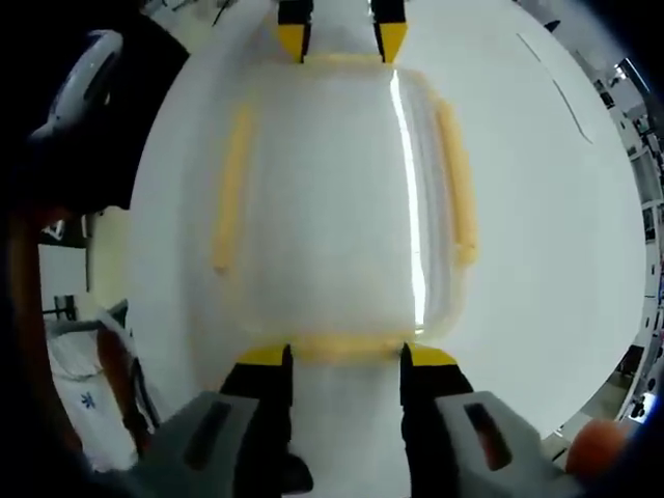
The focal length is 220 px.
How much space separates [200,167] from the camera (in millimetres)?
127

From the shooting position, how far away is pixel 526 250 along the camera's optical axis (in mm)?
123

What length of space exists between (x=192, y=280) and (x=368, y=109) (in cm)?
17.0

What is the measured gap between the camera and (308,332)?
0.121 m

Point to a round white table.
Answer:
(550, 208)

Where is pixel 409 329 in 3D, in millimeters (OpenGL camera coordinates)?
(39, -46, -121)

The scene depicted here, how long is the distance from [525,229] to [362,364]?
0.154 m

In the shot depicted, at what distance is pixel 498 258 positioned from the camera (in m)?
0.123

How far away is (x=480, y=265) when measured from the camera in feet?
0.403

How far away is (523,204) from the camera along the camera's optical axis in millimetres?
125

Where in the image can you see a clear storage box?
(332, 208)

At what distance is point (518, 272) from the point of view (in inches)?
4.82

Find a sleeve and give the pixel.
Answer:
(104, 384)

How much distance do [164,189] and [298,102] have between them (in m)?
0.126

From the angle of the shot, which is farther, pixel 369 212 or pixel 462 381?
pixel 369 212

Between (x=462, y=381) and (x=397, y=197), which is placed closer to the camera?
(x=462, y=381)

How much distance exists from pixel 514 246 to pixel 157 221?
10.73 inches

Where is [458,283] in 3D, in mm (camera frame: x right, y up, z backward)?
(71, -20, -122)

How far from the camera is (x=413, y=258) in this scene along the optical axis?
0.123 metres
